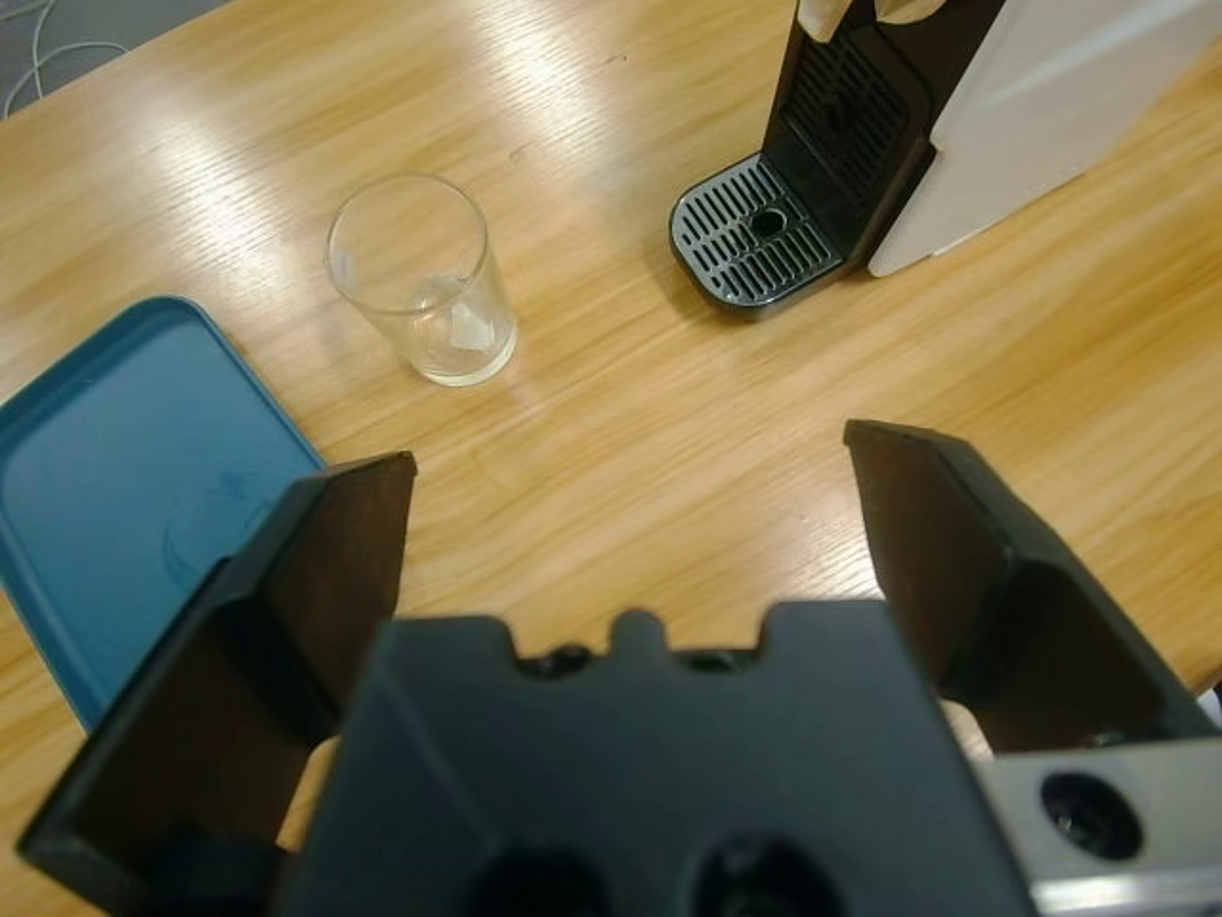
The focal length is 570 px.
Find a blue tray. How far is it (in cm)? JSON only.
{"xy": [146, 449], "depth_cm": 31.1}
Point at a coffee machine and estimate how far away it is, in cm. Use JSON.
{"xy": [913, 132], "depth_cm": 22.4}
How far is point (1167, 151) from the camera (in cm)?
34.4
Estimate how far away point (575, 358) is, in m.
0.320
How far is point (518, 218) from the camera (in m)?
0.339
